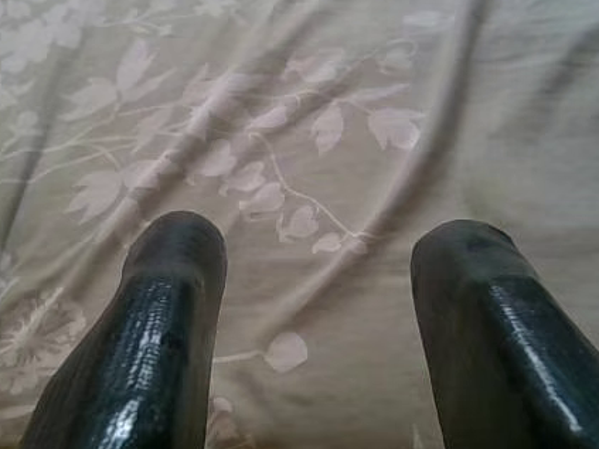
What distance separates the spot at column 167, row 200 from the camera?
about 34.7 centimeters

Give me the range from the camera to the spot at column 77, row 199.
about 35.3 centimeters

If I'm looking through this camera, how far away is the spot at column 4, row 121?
about 38.9 centimeters

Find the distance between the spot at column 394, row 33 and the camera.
about 38.9 centimeters

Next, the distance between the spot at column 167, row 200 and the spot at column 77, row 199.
about 6.0 centimeters

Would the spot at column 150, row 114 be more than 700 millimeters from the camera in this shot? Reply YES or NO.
NO

